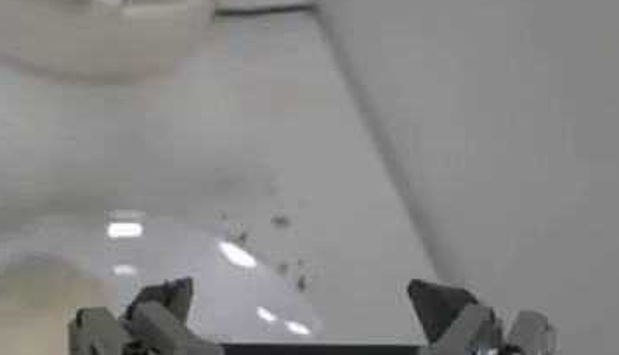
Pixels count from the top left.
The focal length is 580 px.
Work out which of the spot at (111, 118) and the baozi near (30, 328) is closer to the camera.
The baozi near (30, 328)
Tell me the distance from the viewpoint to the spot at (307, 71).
0.579 m
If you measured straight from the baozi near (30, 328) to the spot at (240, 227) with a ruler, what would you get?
0.166 m
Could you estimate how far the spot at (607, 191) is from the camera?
0.431 m
